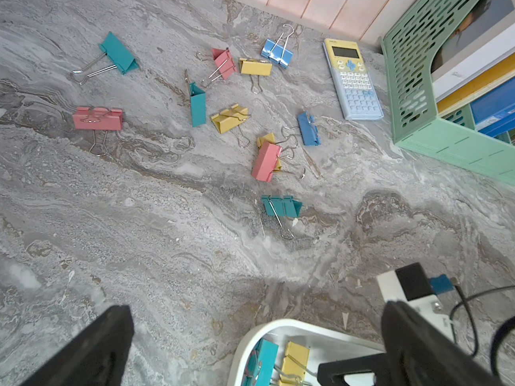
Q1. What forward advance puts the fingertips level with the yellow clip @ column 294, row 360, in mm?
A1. 105 millimetres

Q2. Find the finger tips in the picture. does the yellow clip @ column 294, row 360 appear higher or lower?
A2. lower

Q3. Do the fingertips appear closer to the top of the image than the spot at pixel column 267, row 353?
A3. yes

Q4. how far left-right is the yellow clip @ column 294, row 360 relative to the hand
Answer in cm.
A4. 4.1 centimetres right

